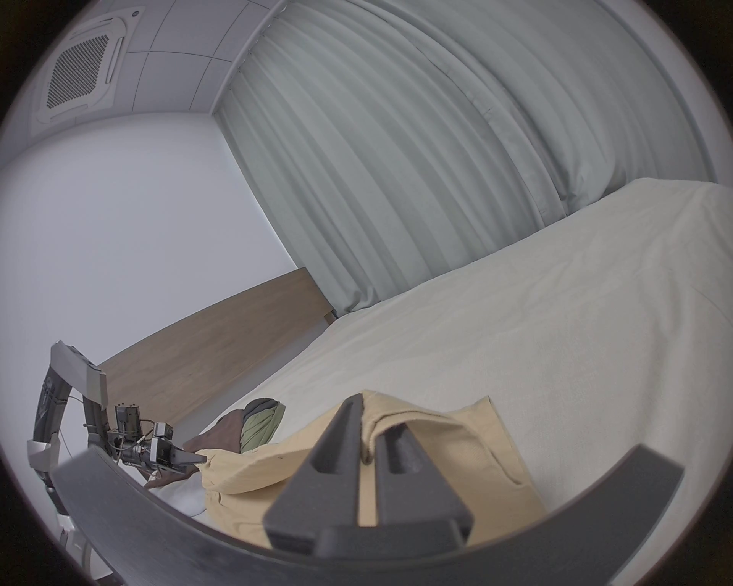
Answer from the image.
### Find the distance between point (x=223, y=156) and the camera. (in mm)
Looks like 1255 mm.

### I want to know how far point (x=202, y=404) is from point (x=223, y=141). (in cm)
Best guess: 209.2 cm.

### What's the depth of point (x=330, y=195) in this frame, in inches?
The depth is 44.0 in.

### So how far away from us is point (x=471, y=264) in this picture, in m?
Maybe 0.852 m.

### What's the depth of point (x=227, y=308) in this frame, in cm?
Depth: 94.9 cm.

